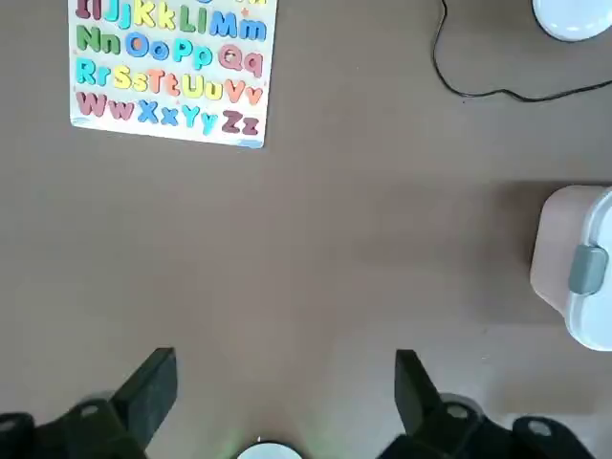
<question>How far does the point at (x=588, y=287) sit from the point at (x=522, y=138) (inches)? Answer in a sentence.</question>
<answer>The real-world distance between the point at (x=522, y=138) and the point at (x=588, y=287) is approximately 9.8 inches.</answer>
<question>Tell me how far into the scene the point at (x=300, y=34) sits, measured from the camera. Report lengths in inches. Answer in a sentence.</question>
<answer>Measured from the camera, the point at (x=300, y=34) is 21.5 inches away.</answer>
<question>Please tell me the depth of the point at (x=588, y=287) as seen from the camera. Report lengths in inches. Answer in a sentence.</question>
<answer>From where the picture was taken, the point at (x=588, y=287) is about 18.8 inches away.</answer>
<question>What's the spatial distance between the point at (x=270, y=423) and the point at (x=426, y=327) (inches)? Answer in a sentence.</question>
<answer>The distance from the point at (x=270, y=423) to the point at (x=426, y=327) is 13.7 inches.</answer>
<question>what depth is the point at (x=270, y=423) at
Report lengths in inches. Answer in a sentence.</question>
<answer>Along the camera's viewing axis, the point at (x=270, y=423) is 27.8 inches out.</answer>
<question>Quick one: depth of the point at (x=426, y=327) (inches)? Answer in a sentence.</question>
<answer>The camera is separated from the point at (x=426, y=327) by 26.1 inches.</answer>
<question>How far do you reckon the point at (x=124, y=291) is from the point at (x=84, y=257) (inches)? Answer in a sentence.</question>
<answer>The Euclidean distance from the point at (x=124, y=291) to the point at (x=84, y=257) measures 3.4 inches.</answer>
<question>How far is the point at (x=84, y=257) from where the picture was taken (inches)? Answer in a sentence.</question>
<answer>The camera is separated from the point at (x=84, y=257) by 24.5 inches.</answer>
